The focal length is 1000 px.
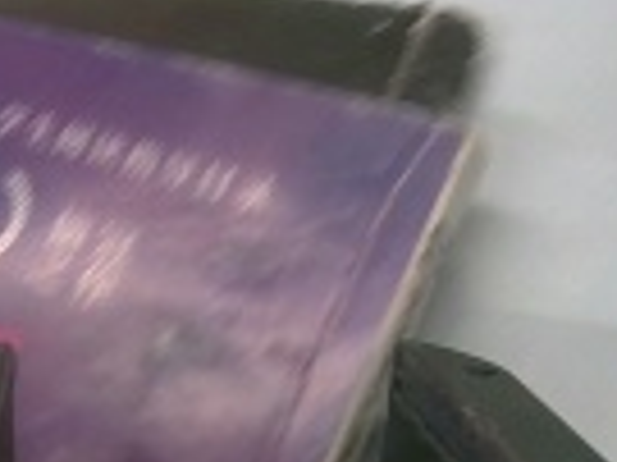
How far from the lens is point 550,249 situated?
12.5 centimetres

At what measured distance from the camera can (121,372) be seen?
0.105 metres

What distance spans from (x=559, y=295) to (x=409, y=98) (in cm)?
3.1

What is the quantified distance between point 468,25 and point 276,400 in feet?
0.191

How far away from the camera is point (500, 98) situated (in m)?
0.134

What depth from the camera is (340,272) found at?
0.344ft

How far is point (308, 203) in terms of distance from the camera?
0.356 ft

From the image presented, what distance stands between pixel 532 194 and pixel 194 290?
0.045 m

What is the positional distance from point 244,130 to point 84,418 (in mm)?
37

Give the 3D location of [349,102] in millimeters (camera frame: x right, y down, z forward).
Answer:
(4, -14, 119)

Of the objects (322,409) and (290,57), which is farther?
(290,57)

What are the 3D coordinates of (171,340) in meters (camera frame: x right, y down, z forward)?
(-0.015, 0.012, 0.105)

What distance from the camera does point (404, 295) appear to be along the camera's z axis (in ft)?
0.345

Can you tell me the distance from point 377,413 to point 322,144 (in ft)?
0.097

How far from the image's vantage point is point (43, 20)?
0.148 m

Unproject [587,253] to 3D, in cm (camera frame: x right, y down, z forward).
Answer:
(3.1, 0.3, 12.4)

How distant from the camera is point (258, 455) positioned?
4.27 inches

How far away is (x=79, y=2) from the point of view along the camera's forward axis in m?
0.148
